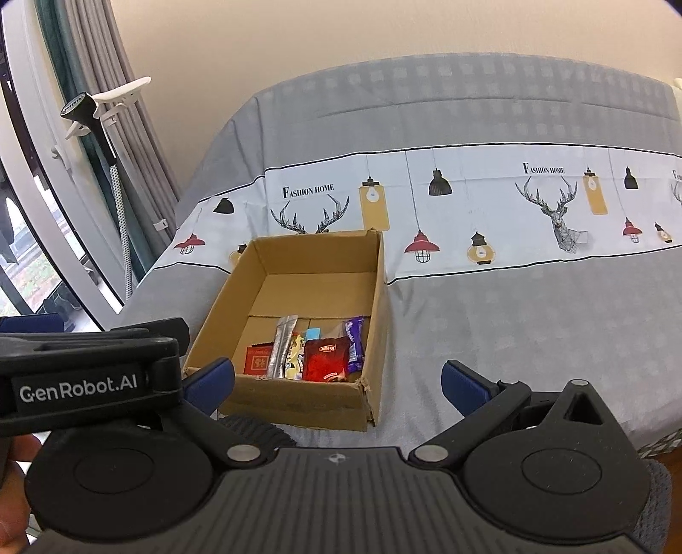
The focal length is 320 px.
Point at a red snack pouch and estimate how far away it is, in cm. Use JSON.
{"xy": [325, 362], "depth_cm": 48.7}
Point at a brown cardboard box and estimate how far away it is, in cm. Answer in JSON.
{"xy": [325, 279], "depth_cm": 68.2}
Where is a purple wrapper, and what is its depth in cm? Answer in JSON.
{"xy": [354, 326], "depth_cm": 54.5}
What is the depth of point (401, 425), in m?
0.437
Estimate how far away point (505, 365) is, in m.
0.463
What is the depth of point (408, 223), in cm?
70.1
